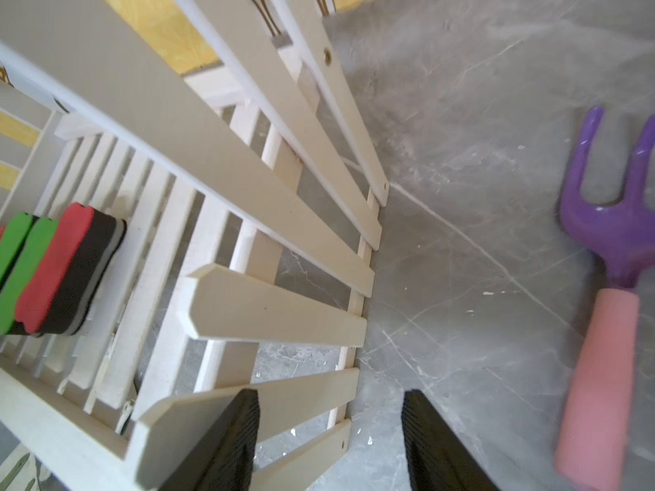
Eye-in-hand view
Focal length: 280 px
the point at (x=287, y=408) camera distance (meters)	0.126
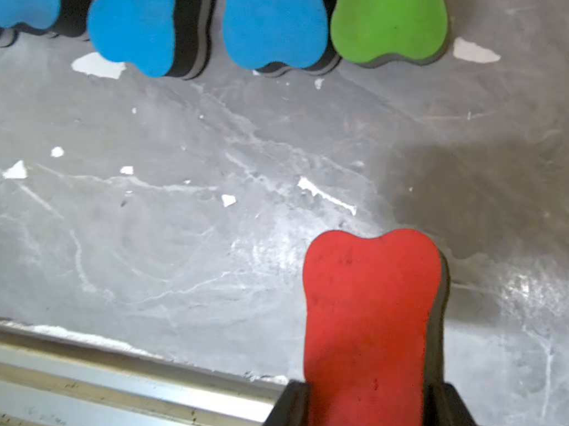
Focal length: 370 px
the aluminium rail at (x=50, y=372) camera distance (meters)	0.230
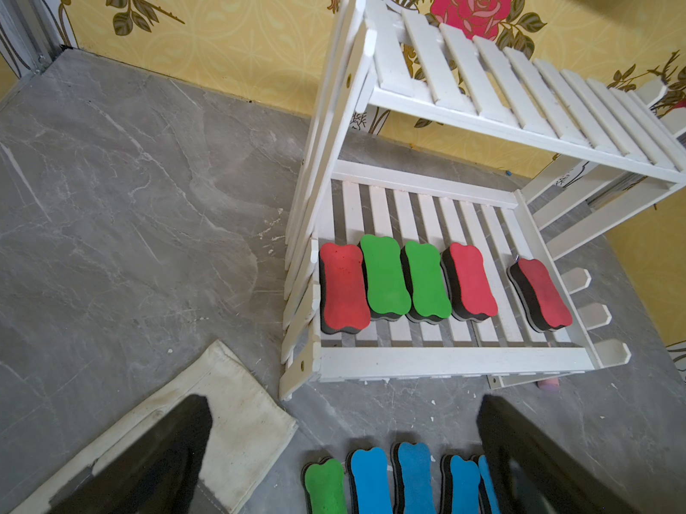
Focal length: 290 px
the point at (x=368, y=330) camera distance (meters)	0.239
